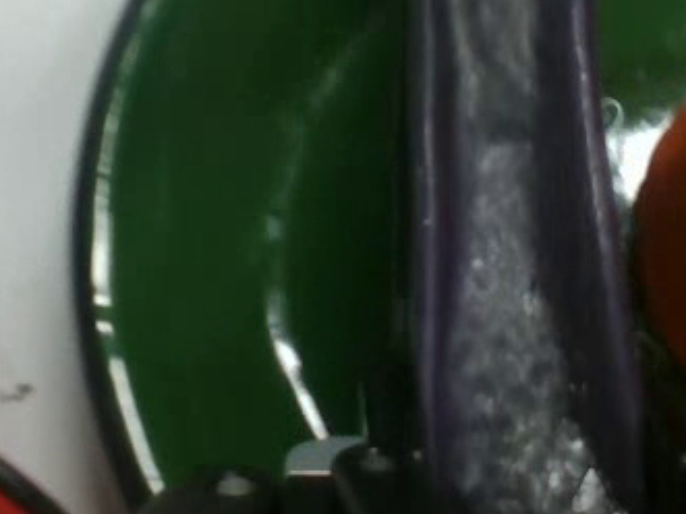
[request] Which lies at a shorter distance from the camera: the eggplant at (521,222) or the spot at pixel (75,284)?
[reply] eggplant at (521,222)
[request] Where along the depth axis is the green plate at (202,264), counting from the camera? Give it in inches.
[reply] 9.8
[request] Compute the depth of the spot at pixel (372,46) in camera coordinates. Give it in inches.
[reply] 10.6
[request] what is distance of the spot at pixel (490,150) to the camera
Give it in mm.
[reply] 176
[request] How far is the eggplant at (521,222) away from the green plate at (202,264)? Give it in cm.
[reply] 9.3
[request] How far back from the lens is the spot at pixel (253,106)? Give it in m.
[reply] 0.262
